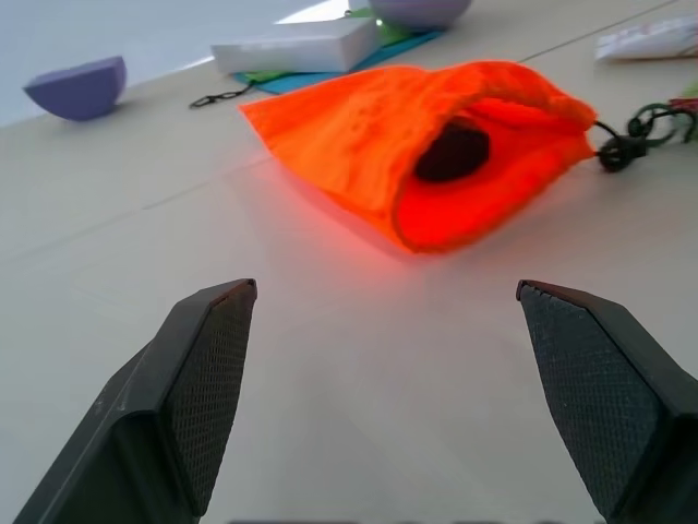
Q: What is the depth value of the surface at (390, 111)?
A: 0.192 m
Q: the depth at the surface at (103, 95)?
A: 0.491 m
Q: closest to cam between the surface at (509, 250) and the surface at (385, 466)?
A: the surface at (385, 466)
Q: How far off is the surface at (611, 320) from whoever took this picture?
A: 0.073 m
Q: the surface at (382, 249) vs the surface at (589, 337), which is further away
A: the surface at (382, 249)
